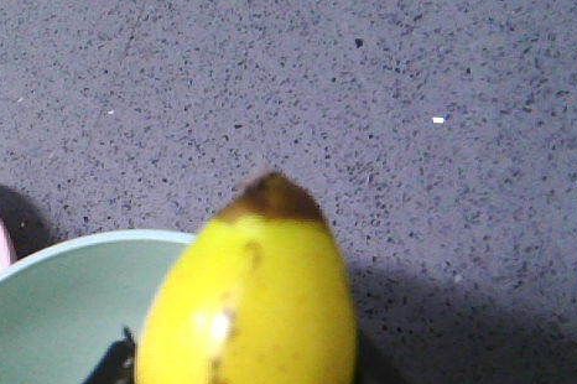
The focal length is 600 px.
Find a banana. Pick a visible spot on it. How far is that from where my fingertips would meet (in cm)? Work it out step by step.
Where the fingertips would meet: pixel (223, 379), depth ≈ 11.7 cm
Banana: pixel (247, 354), depth ≈ 8.1 cm
Forward = object depth − fingertip depth = 8.1 − 11.7 = -3.6 cm
Right of the fingertips ≈ 0.3 cm
Down from the fingertips ≈ -1.3 cm
Straight-line distance = √(forward² + right² + down²) = √((-3.6)² + 0.3² + (-1.3)²) = 3.8 cm
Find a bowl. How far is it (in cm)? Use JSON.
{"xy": [5, 361], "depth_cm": 21.9}
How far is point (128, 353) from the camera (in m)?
0.106
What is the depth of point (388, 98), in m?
0.281
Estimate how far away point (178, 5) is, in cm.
36.5
